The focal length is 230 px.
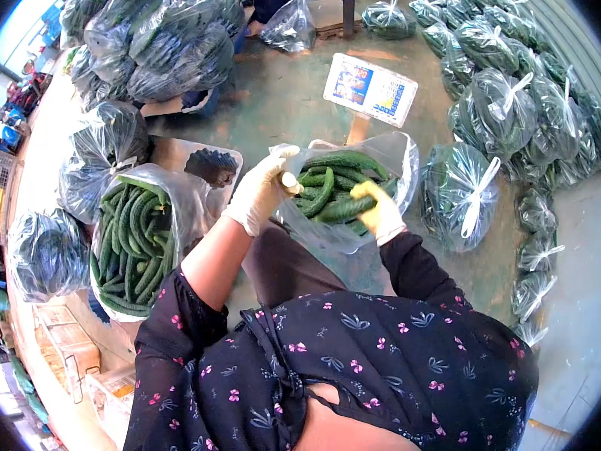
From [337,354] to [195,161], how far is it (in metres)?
0.89

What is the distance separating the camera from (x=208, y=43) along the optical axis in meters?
0.62

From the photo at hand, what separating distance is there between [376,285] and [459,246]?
350 mm

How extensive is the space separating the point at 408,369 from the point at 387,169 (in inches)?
25.28

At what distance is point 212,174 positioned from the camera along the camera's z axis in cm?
90.2

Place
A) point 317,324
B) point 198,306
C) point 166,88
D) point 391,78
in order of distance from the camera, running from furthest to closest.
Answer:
point 166,88 > point 391,78 > point 198,306 > point 317,324

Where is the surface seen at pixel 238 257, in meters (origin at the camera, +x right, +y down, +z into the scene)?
(-0.090, 0.048, 0.326)

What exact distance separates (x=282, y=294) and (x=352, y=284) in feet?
1.60

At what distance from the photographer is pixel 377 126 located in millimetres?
889

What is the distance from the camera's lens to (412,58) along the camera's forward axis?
0.93m

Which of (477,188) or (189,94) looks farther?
(189,94)

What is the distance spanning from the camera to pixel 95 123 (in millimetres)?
541

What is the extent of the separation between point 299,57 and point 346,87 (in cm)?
67.3

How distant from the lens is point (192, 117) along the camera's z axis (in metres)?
1.03

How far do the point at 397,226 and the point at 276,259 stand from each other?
238 mm

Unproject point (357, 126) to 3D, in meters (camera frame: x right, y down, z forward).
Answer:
(0.212, -0.364, 0.773)

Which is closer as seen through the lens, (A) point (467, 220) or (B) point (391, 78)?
(B) point (391, 78)

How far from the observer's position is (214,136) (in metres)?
0.99

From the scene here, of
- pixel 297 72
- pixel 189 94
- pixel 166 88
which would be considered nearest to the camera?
pixel 166 88

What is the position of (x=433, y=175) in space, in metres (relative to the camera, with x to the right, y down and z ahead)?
(0.430, -0.159, 0.644)

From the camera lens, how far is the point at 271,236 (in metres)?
0.40

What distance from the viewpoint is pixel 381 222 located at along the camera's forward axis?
44.3 cm

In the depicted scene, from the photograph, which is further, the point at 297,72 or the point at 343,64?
the point at 297,72
